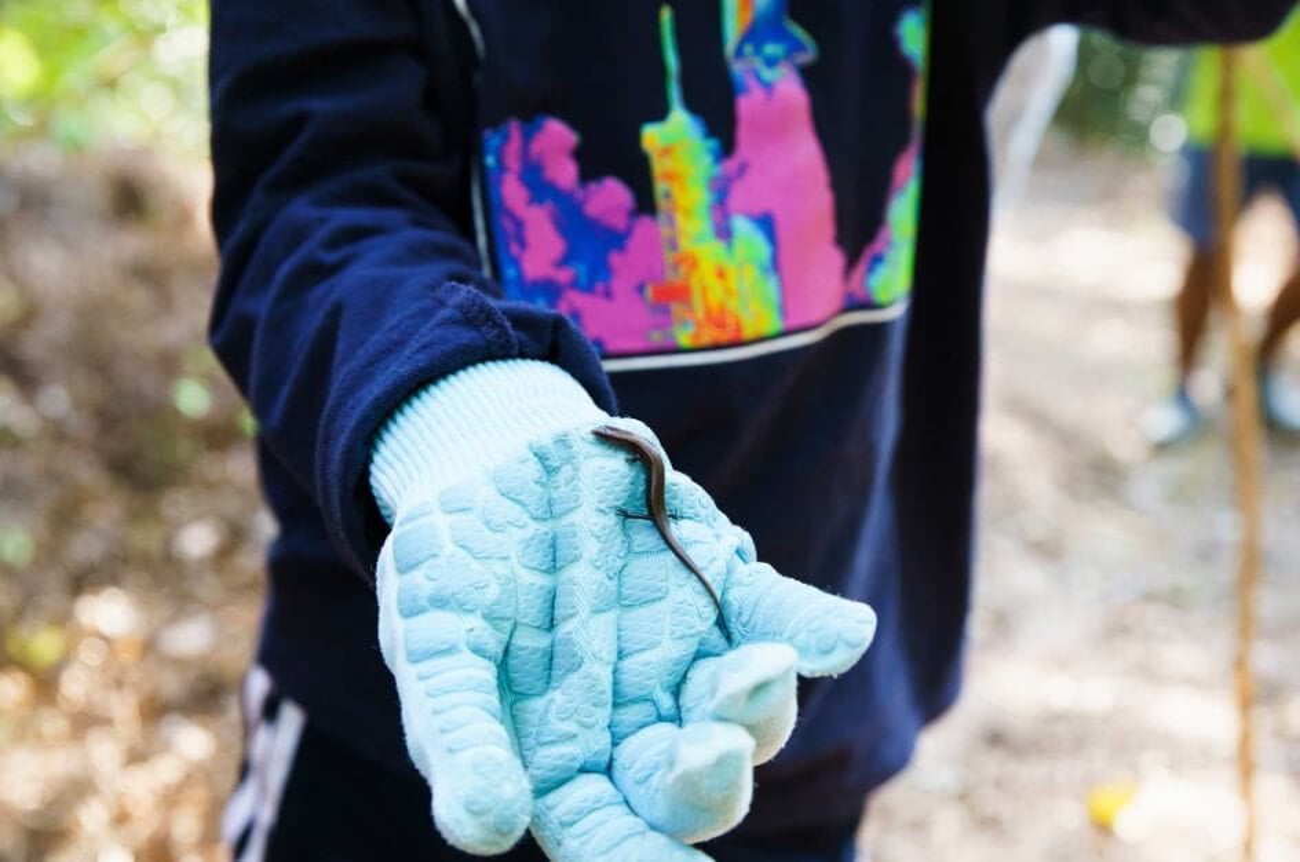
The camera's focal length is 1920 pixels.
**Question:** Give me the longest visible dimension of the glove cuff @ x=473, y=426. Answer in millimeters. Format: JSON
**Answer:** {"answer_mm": 75}

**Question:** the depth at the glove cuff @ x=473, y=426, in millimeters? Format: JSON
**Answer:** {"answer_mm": 627}

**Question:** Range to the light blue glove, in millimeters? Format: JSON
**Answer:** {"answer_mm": 601}

